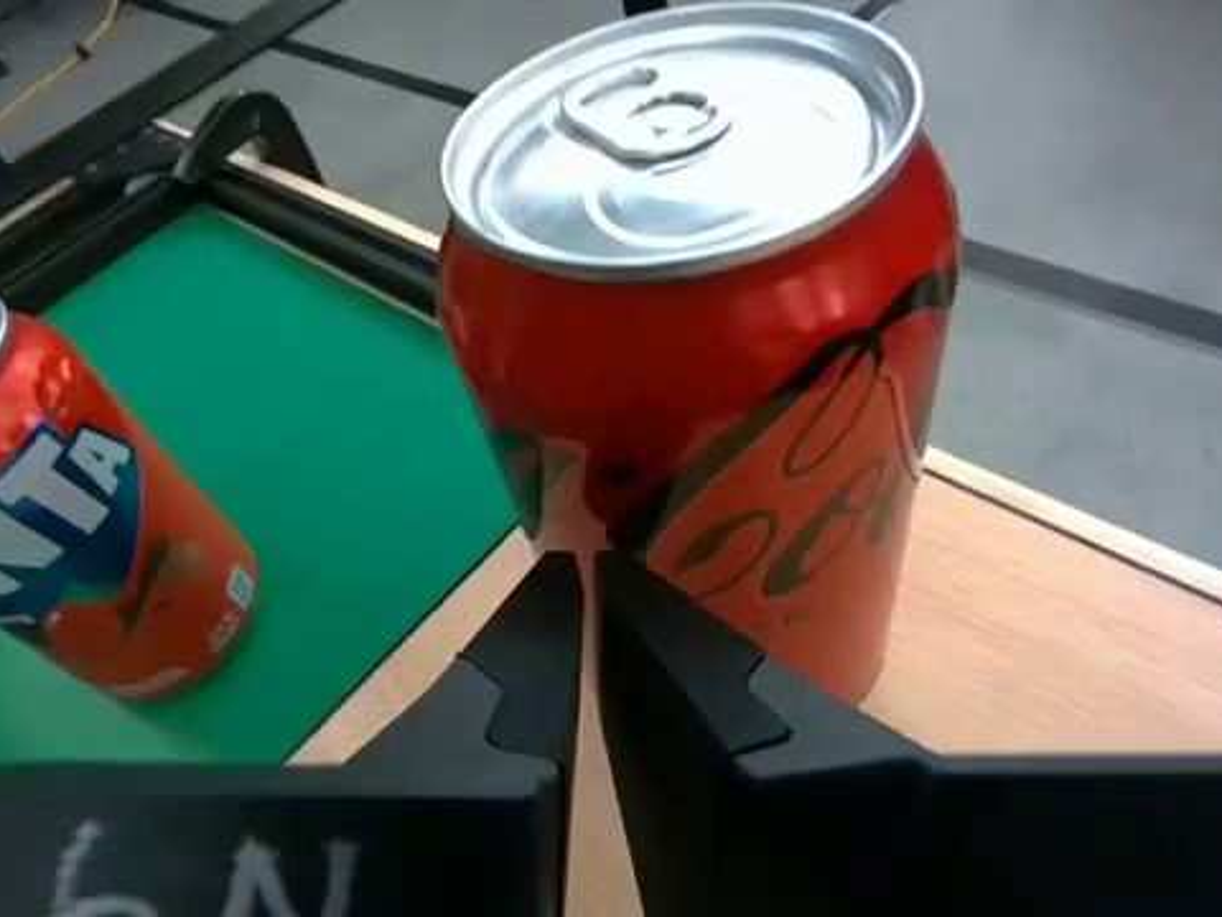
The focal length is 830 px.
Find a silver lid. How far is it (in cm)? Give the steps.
Location: (686, 138)
Endpoints: (452, 207), (917, 74)
Size in pixels = √((917 − 452)² + (207 − 74)²) = 484 px
Real size ≈ 5.7 cm
Distance from the camera = focal length × real size / size in pixels = 830 × 5.7 / 484 = 9.8 cm
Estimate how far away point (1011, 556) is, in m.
0.178
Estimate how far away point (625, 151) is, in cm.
10.0
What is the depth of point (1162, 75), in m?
1.603
